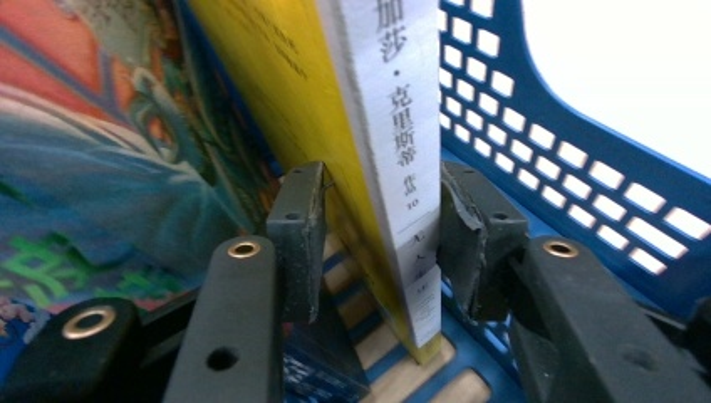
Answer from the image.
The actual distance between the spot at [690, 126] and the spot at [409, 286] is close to 26.4 cm.
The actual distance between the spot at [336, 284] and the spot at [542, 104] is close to 15.3 cm.
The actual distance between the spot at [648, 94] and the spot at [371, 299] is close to 25.8 cm.
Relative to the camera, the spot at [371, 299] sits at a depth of 22.1 cm.
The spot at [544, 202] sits 21.3 cm from the camera.
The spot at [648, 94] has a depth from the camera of 27.2 cm.
